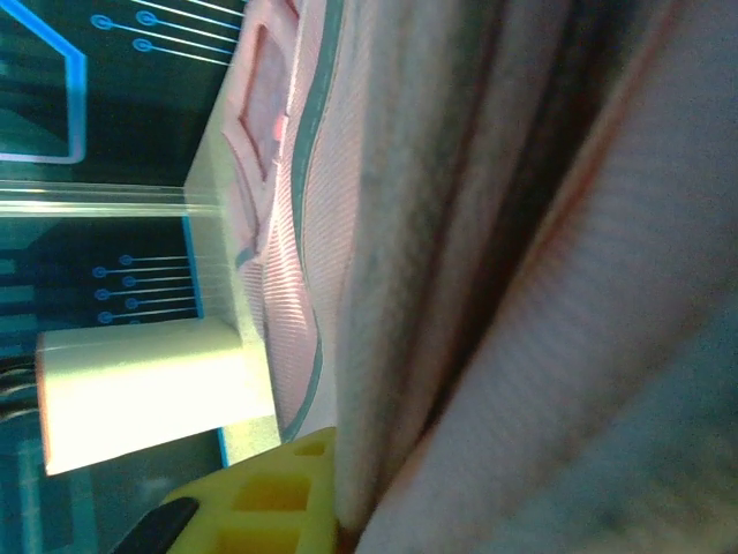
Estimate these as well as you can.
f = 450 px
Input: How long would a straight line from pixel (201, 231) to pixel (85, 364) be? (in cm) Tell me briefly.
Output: Best guess: 27.2 cm.
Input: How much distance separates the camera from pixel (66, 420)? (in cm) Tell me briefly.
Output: Somewhere near 44.2 cm.
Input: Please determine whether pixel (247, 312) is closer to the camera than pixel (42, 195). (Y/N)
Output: Y.
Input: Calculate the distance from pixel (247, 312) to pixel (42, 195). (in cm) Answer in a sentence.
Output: That's roughly 41.4 cm.
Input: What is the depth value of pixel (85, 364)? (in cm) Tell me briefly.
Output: Somewhere near 45.3 cm.
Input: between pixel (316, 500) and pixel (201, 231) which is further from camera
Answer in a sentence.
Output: Pixel (201, 231) sits farther back.
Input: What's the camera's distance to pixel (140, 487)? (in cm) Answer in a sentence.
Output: It's 64.0 cm away.
